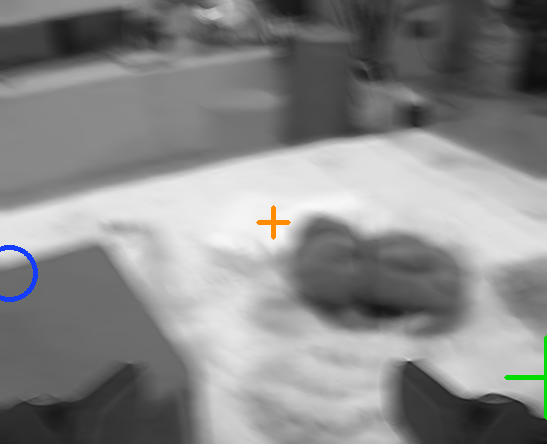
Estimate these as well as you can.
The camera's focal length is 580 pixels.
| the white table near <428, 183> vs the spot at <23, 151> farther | the spot at <23, 151> |
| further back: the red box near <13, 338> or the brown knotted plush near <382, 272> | the brown knotted plush |
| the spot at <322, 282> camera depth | 0.368 metres |
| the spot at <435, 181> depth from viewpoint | 0.625 metres |
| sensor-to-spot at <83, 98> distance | 1.618 metres |
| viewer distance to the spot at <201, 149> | 1.881 metres |
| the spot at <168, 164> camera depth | 1.787 metres |
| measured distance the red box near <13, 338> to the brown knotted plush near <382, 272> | 0.247 metres |
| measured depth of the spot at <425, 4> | 2.432 metres |
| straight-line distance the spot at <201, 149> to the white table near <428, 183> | 1.342 metres |
